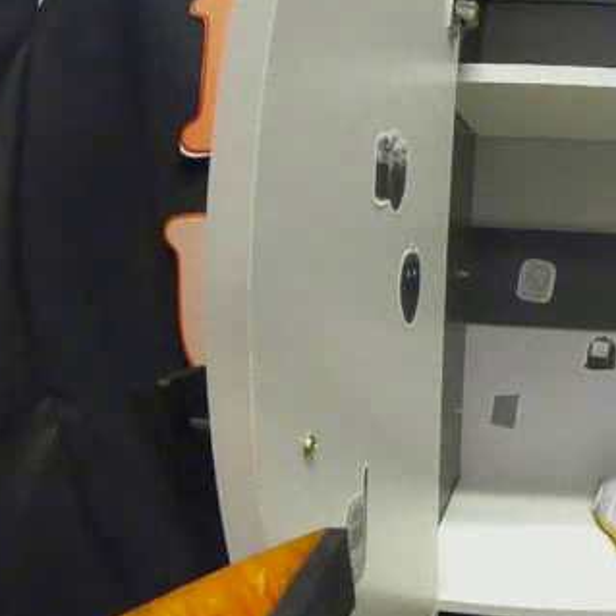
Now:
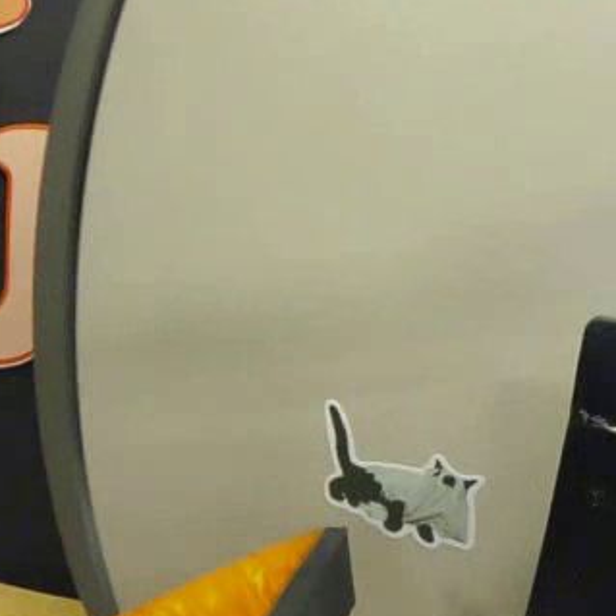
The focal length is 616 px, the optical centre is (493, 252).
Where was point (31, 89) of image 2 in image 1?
hidden
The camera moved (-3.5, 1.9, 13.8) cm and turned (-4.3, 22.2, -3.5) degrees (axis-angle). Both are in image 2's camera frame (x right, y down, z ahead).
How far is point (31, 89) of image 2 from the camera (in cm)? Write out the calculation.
In image 1: hidden, so can't triangulate
Depth by eye ≈ 48.7 cm
